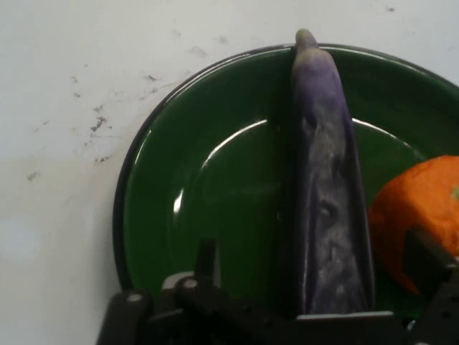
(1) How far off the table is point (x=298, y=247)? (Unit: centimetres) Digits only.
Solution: 3.7
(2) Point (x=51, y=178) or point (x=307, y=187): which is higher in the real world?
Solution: point (x=307, y=187)
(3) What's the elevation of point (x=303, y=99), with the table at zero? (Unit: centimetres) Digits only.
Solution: 4.0
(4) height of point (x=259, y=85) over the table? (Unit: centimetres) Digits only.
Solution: 1.9
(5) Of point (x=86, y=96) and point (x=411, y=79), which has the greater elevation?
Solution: point (x=411, y=79)
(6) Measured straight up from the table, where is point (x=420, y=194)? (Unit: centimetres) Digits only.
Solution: 4.9
